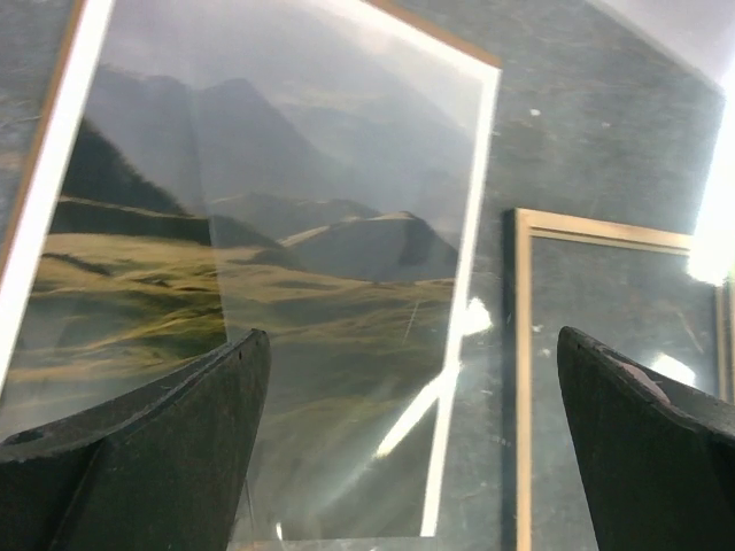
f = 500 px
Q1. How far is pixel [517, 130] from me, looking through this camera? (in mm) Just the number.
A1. 446

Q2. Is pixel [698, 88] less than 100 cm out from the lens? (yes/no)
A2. yes

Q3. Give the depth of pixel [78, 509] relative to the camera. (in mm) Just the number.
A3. 69

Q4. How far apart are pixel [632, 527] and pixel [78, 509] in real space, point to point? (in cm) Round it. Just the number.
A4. 10

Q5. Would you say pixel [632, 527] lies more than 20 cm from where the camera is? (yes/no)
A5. no

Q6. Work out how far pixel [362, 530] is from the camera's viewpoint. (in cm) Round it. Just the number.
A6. 36

